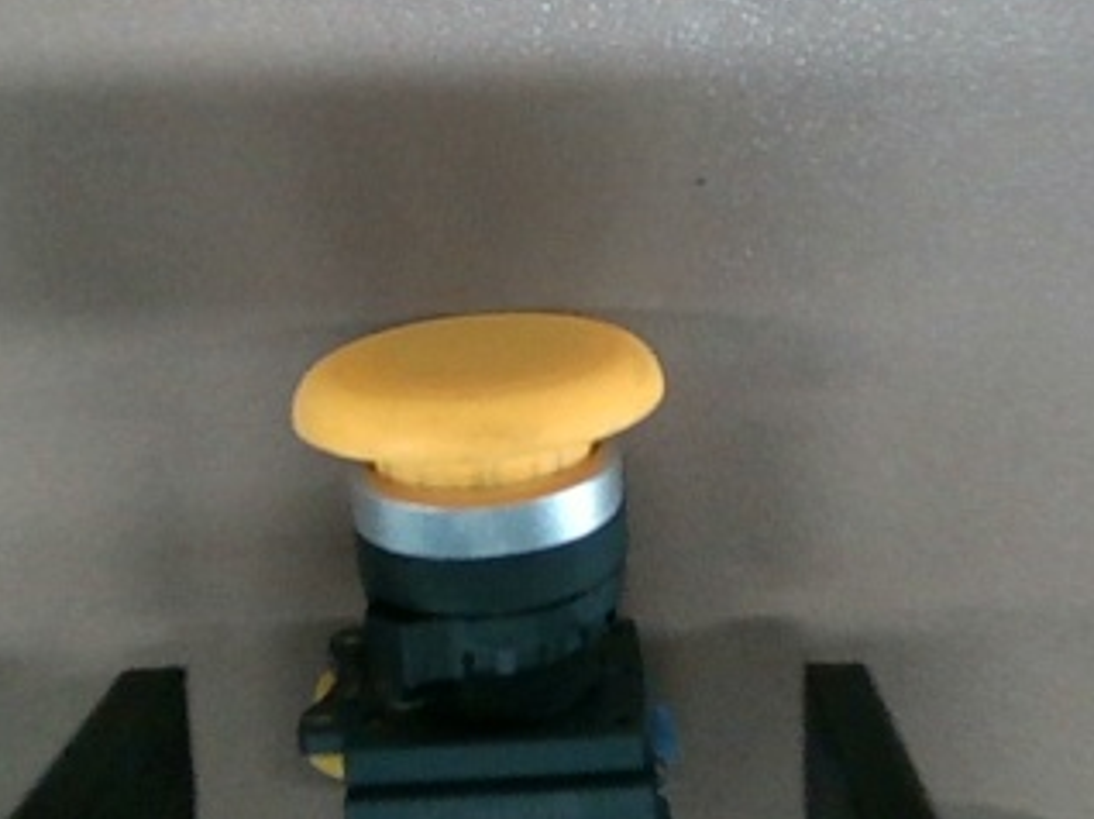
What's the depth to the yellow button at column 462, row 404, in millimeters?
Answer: 140 millimeters
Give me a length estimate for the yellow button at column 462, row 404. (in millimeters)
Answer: 40 millimeters
